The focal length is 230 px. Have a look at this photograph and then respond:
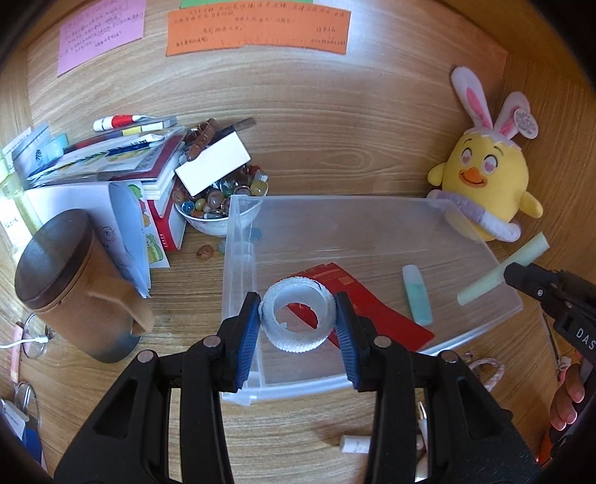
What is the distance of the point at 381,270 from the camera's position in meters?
0.248

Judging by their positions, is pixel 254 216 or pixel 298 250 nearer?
pixel 254 216

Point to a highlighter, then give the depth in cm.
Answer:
(417, 294), 21.3 cm

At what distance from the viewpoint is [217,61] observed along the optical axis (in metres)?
0.186

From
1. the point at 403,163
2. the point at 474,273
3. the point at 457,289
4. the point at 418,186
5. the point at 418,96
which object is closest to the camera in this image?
the point at 474,273

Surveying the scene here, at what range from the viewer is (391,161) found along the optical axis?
326 mm

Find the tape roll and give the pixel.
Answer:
(296, 316)

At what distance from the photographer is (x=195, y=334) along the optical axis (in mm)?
179

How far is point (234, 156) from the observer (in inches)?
8.13

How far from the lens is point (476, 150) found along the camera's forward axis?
235 mm

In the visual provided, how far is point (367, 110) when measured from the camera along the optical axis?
0.860 ft

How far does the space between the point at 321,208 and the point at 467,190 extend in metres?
0.223

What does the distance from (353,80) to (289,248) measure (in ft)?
0.737

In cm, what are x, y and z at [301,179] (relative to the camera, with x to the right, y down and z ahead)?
(0.5, -8.7, 32.0)

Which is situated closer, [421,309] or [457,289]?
[421,309]

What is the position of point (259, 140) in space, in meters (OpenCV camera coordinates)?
(-0.049, -0.127, 0.270)

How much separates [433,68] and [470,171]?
0.162 metres

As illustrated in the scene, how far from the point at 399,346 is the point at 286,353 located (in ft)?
0.424

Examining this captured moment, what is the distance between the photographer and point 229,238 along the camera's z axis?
0.519 feet
